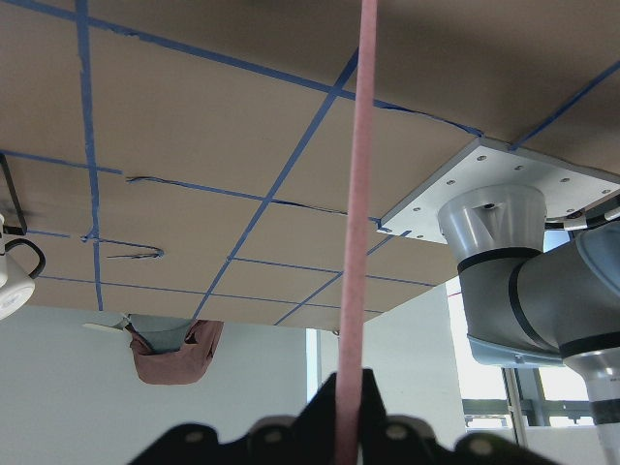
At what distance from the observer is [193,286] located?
1.01 metres

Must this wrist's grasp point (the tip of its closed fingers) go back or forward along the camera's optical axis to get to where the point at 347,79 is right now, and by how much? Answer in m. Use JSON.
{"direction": "forward", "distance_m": 0.292}

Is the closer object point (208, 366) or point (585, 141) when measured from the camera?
point (585, 141)

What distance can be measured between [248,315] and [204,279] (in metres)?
0.29

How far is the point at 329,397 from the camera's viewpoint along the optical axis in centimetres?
13.4

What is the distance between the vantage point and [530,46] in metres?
0.42

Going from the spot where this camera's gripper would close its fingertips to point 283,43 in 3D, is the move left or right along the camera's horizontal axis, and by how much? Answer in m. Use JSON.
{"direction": "left", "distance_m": 0.038}

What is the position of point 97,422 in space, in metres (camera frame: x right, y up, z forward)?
(-0.976, -0.866, 2.042)

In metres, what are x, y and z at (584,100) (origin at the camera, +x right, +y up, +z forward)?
(0.294, 0.143, 0.483)

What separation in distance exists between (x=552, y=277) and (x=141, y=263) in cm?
71.2

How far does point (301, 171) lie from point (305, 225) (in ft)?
0.53

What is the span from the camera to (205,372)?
2.22 meters

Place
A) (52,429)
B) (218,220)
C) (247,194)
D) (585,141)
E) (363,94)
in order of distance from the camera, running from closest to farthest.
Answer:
(363,94) → (585,141) → (247,194) → (218,220) → (52,429)

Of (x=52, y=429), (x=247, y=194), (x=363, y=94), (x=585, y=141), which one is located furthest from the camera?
(x=52, y=429)

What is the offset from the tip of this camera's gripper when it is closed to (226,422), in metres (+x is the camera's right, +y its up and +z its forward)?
(-0.424, -0.857, 2.005)

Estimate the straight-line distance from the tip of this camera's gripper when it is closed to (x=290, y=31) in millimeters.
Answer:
337

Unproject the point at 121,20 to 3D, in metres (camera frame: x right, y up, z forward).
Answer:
(-0.163, 0.181, 0.385)

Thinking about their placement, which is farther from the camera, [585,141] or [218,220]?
[218,220]

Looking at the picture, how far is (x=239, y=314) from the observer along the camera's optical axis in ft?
4.04

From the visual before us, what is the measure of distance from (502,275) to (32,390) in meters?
2.19

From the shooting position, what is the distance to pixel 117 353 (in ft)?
7.13

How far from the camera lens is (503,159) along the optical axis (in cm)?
56.2

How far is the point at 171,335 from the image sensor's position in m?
2.07

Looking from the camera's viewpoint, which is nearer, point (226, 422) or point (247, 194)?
point (247, 194)

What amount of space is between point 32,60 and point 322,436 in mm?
461

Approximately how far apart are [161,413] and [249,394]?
418 millimetres

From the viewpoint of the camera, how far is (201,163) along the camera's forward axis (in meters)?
0.58
